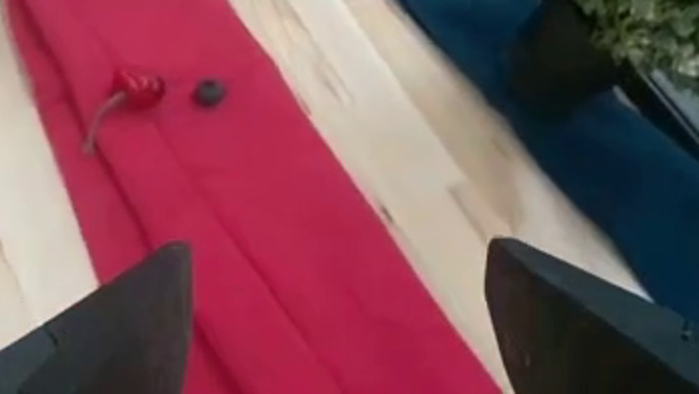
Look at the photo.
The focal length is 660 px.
[INFO] the dark berry at <211, 93> depth (from camera): 33.1 cm
[INFO] depth gap the point at <453, 207> vs the point at <11, 73>: 10.3 cm
[INFO] the point at <259, 168> compared to the point at <39, 201>, nearer: the point at <39, 201>
